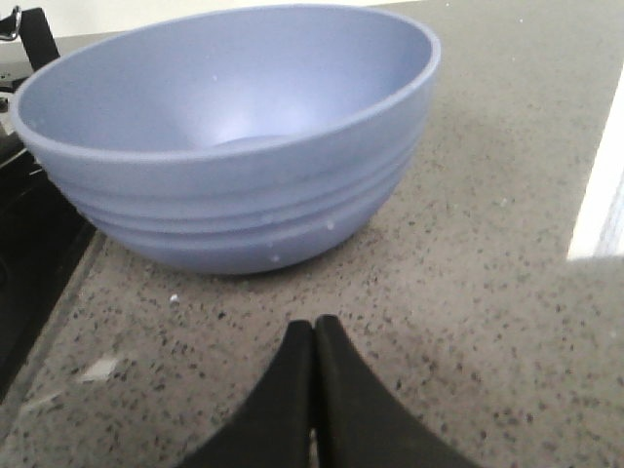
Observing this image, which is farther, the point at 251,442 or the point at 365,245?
the point at 365,245

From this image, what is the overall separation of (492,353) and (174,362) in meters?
0.104

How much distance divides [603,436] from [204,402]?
11.3 centimetres

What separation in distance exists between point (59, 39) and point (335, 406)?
1.854 ft

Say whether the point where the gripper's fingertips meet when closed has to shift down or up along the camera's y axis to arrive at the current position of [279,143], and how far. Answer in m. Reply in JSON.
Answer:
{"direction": "up", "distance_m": 0.052}

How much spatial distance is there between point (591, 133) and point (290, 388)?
0.819 feet

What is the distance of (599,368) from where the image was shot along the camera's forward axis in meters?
0.146

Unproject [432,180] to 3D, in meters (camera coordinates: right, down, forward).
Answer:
(0.057, -0.021, 0.236)

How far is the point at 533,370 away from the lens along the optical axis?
0.483 ft

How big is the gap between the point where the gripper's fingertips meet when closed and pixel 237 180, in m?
0.048

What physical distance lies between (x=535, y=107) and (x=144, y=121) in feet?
0.741

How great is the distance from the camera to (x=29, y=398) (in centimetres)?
15.3

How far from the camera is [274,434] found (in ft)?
0.226

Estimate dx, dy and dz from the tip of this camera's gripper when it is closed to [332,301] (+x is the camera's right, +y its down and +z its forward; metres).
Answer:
(0.006, -0.003, 0.059)

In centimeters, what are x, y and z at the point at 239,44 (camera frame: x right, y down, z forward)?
(-4.0, -9.3, 24.9)

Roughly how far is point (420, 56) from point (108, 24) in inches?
17.99

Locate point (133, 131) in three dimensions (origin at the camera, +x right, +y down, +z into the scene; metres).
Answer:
(-0.084, -0.043, 0.222)

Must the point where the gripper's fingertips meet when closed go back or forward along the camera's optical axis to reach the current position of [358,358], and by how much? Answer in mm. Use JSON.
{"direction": "back", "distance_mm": 25}

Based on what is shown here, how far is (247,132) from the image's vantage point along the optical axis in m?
0.259

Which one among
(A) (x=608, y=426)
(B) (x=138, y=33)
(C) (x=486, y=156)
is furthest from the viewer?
(C) (x=486, y=156)

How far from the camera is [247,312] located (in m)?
0.175

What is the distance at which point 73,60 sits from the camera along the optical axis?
19.6 centimetres

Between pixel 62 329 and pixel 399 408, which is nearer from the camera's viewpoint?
pixel 399 408

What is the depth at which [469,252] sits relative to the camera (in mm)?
192

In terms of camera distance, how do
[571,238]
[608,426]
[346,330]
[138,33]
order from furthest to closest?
[138,33], [571,238], [346,330], [608,426]

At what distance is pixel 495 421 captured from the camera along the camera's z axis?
0.444 feet
